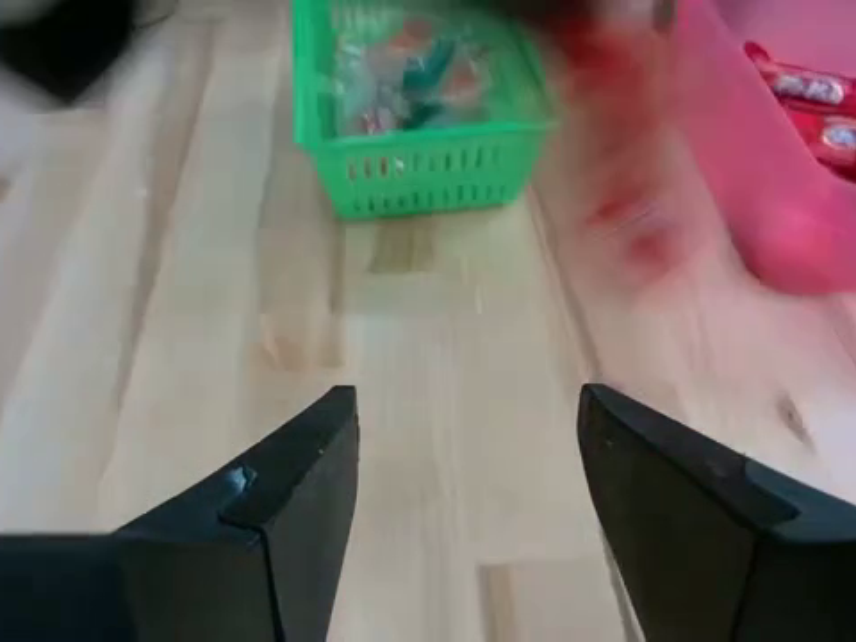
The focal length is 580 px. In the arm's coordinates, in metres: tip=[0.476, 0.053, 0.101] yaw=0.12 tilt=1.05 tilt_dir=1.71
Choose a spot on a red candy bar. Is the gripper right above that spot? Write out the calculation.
Red candy bar: at (853, 95)
Where the gripper would land: (471, 575)
Offset right in the picture: about 0.214 m
Offset up in the picture: about 0.230 m
Picture right, in the arm's axes = (cos(yaw), sin(yaw)) = (cos(0.12), sin(0.12)) = (0.993, 0.120)
Picture up, in the arm's axes = (-sin(yaw), cos(yaw)) = (-0.120, 0.993)
Move = offset right * picture right + offset up * picture up = 0.214 * (0.993, 0.120) + 0.230 * (-0.120, 0.993) = (0.185, 0.254) m
Goal = tip + move = (0.476, 0.053) + (0.185, 0.254) = (0.661, 0.307) m
Distance to move = sqrt(0.185^2 + 0.254^2) = 0.314 m
Lined up (within 0.02 m)? 0.314 >= 0.02, so no
